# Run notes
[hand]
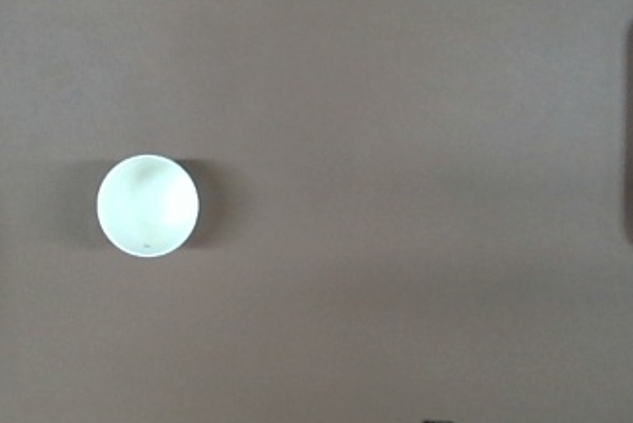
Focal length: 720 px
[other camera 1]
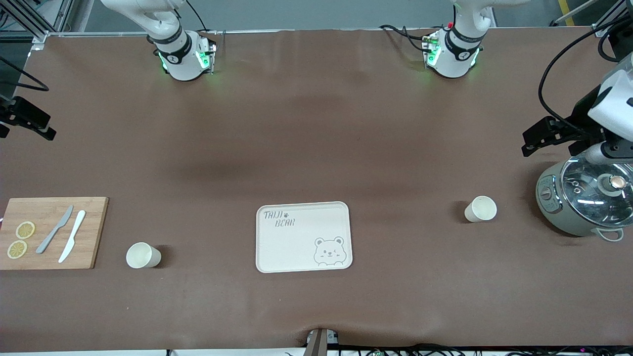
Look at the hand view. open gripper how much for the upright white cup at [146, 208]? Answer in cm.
approx. 7.7 cm
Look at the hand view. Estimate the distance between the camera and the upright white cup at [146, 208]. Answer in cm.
approx. 54.6 cm
